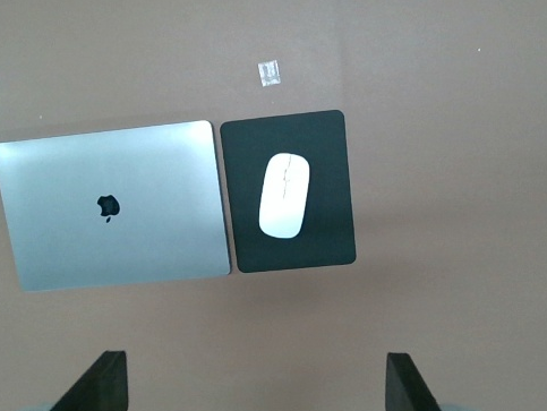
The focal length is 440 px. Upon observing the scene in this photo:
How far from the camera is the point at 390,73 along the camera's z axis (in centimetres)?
54.9

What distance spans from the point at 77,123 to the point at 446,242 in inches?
20.51

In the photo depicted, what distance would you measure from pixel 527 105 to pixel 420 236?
0.213 metres

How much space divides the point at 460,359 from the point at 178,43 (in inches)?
22.67

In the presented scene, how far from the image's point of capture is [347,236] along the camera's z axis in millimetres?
592

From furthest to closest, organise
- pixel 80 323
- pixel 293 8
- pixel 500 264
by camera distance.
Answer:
pixel 80 323
pixel 500 264
pixel 293 8

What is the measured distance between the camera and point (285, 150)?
576 millimetres

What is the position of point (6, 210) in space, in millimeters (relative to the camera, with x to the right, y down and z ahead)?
(-372, 6, 616)

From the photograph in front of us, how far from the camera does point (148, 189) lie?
593mm

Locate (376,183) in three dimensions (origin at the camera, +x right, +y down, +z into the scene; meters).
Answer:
(0.136, -0.029, 0.576)

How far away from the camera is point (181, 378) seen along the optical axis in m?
0.649

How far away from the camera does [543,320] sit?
0.592 m

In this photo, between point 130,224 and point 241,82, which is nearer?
point 241,82

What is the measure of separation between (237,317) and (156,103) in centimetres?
31.4

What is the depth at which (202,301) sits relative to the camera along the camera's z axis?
0.625 meters

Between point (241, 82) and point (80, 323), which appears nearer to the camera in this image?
point (241, 82)

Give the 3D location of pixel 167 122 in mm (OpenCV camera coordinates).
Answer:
(-141, -110, 583)

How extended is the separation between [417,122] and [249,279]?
307 mm

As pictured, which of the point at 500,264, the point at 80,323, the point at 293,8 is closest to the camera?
the point at 293,8

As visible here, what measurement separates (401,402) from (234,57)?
507mm

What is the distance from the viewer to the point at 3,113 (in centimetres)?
59.8

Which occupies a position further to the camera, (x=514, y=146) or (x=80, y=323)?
(x=80, y=323)

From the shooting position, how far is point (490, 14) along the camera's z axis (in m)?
0.527
